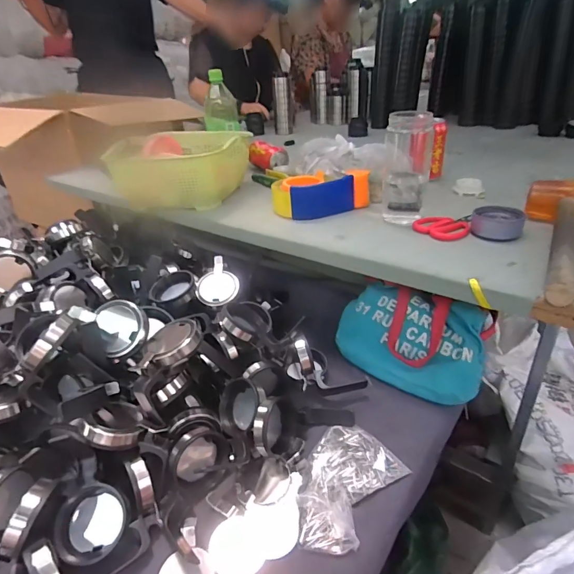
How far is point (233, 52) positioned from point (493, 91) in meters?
1.017

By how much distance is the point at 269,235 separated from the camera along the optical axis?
2.071 ft

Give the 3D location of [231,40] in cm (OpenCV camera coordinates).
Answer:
(-21.4, -95.7, 155.3)

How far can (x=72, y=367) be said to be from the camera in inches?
18.53

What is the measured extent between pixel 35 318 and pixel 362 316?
473mm

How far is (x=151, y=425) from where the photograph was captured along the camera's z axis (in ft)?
1.495

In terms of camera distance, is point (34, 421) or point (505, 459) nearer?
point (34, 421)

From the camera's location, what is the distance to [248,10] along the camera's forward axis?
4.809 feet

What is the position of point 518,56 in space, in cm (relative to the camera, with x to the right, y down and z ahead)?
(64.6, -64.5, 111.4)

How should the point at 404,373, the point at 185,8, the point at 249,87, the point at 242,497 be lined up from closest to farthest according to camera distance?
the point at 242,497 → the point at 404,373 → the point at 185,8 → the point at 249,87

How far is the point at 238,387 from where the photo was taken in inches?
21.22

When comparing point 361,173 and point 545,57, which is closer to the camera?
point 361,173

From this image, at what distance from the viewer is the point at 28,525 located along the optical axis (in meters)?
0.370

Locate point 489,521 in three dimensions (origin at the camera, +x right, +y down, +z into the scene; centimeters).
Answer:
(44.1, 50.9, 86.4)

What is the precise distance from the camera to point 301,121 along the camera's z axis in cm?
155.2

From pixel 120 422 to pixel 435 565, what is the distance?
0.608 meters

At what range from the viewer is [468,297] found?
475 mm

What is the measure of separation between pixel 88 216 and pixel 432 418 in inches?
31.17

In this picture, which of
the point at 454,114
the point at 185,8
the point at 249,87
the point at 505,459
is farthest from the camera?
the point at 249,87

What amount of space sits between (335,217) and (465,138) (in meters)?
0.800

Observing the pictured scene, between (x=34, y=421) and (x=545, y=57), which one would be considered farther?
(x=545, y=57)

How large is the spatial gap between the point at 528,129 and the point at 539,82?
149 millimetres

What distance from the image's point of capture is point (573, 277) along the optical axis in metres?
0.408
